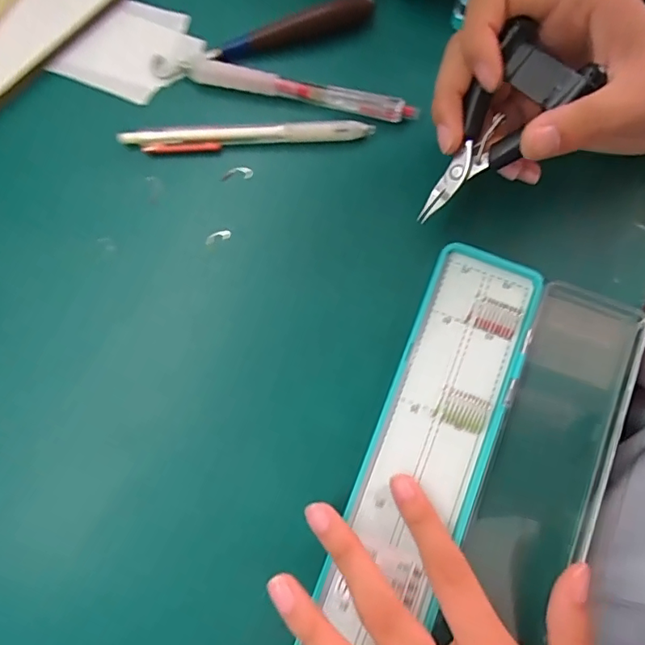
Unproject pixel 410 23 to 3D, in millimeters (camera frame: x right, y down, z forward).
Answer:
(53, -180, 307)

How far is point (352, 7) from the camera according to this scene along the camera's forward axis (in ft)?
0.975

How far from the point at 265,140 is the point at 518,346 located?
7.16 inches

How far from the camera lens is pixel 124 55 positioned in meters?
0.308

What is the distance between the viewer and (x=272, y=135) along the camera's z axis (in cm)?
29.3

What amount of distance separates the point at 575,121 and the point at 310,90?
0.485ft

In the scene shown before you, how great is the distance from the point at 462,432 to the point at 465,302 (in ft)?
0.223

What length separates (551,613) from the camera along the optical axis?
22.0 centimetres

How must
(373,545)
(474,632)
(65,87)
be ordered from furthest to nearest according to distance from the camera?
(65,87), (373,545), (474,632)

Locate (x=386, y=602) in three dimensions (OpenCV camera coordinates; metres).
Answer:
(0.027, 0.117, 0.212)

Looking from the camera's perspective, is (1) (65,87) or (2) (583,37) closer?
(2) (583,37)

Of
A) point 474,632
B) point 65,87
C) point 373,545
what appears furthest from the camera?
point 65,87

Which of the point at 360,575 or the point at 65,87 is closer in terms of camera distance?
the point at 360,575

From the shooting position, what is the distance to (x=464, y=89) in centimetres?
24.6

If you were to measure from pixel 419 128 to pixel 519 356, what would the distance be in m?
0.146

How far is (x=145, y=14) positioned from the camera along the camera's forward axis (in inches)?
12.37

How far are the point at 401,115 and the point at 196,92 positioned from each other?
0.407 ft

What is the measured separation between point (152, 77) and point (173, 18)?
42mm

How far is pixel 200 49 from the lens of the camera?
302mm

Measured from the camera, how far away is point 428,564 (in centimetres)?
22.9

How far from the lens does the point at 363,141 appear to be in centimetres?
29.8

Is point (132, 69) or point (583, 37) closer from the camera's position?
point (583, 37)

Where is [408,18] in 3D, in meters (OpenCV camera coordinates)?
(0.052, -0.185, 0.309)
